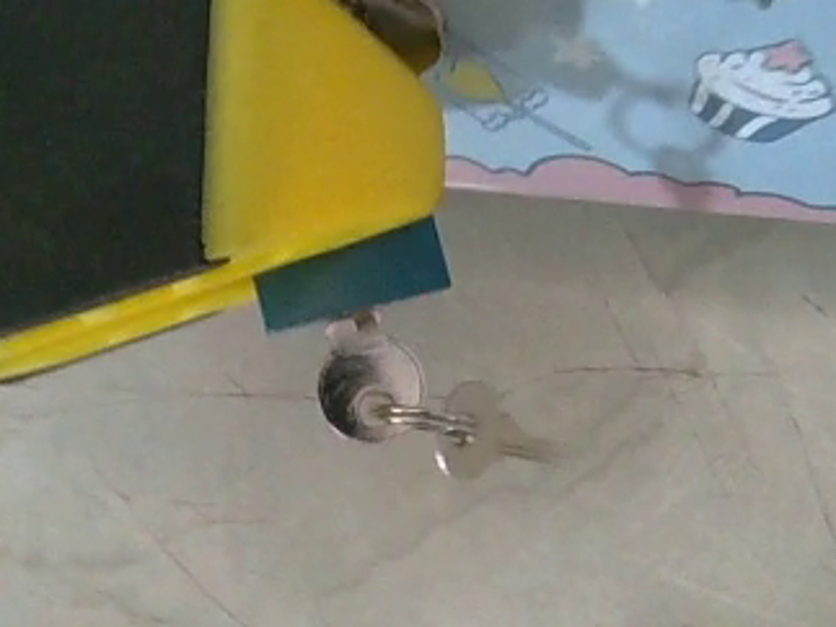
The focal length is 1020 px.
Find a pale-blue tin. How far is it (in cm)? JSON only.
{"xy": [782, 9], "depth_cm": 11.4}
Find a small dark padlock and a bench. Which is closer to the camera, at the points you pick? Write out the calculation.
Small dark padlock: pixel (355, 273), depth ≈ 12.6 cm
Bench: pixel (834, 550), depth ≈ 16.9 cm
Depths: 12.6 < 16.9
Closer to the camera: small dark padlock
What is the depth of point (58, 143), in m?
0.098
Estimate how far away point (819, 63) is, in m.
0.118
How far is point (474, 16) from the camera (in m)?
0.129
